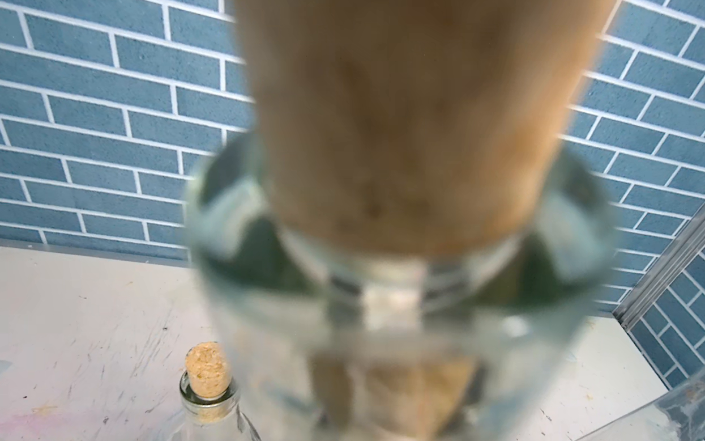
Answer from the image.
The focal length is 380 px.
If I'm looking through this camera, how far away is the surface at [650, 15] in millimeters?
495
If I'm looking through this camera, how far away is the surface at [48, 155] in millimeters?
564
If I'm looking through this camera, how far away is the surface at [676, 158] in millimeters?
594
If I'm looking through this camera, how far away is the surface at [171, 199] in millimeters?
601
